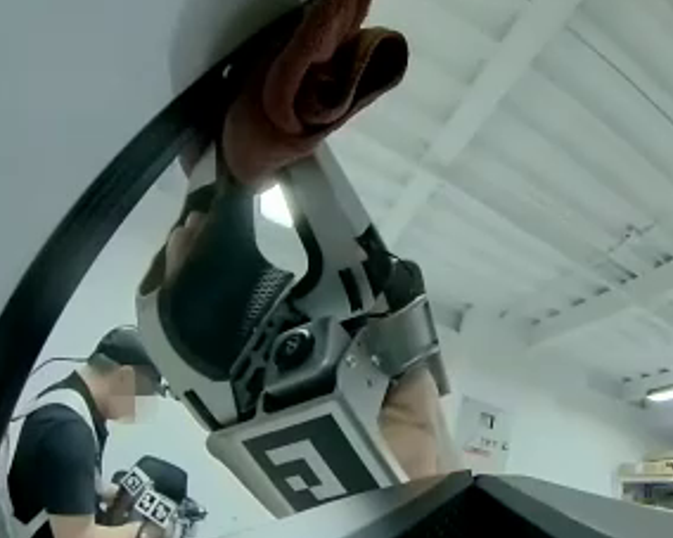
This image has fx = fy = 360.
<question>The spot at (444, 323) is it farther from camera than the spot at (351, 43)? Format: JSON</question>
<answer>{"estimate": true}</answer>
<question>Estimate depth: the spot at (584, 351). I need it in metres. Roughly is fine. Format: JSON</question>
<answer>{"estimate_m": 2.6}</answer>
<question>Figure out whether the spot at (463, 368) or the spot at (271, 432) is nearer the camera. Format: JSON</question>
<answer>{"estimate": "spot at (271, 432)"}</answer>
